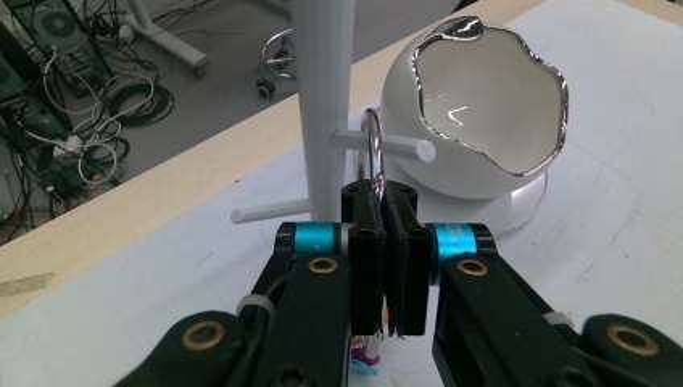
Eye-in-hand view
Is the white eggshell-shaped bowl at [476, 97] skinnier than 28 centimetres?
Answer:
yep
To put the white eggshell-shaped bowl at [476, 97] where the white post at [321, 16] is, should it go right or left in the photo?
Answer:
left
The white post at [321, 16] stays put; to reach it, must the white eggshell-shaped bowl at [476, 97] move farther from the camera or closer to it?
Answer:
closer
